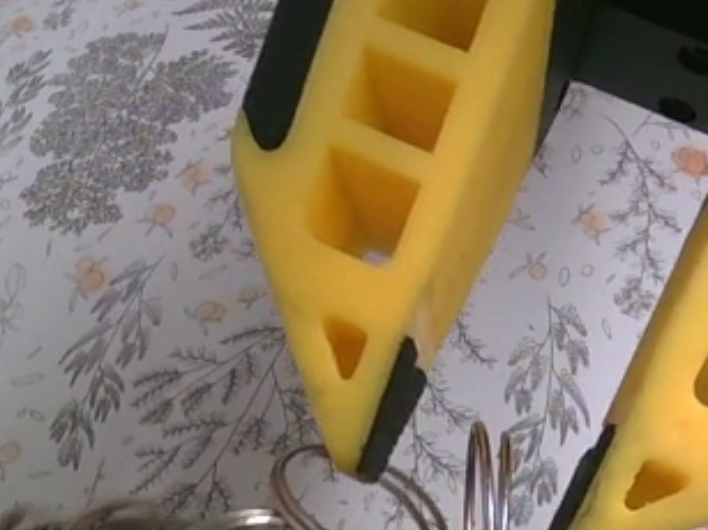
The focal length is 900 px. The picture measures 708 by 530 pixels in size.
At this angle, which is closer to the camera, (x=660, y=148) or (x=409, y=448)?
(x=409, y=448)

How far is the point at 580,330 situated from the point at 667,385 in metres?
0.308

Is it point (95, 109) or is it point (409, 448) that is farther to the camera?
point (95, 109)

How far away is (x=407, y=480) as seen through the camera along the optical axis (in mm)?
350

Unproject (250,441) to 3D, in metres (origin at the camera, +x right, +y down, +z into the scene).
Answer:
(-0.041, 0.072, 0.375)

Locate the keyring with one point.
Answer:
(485, 478)

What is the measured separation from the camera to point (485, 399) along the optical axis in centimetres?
37.1

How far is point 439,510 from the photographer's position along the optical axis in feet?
1.107

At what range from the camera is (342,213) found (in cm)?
10.6

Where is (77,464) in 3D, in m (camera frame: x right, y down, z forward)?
(-0.111, 0.081, 0.379)

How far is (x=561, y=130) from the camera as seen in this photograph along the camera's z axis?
1.519 ft

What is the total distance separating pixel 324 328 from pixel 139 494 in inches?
11.62

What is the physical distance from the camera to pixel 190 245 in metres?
0.447

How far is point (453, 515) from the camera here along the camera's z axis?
1.123 ft

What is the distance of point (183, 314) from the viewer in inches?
16.56

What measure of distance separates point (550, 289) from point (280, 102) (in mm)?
322

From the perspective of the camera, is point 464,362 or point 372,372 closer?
point 372,372

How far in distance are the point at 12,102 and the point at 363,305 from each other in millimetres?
485
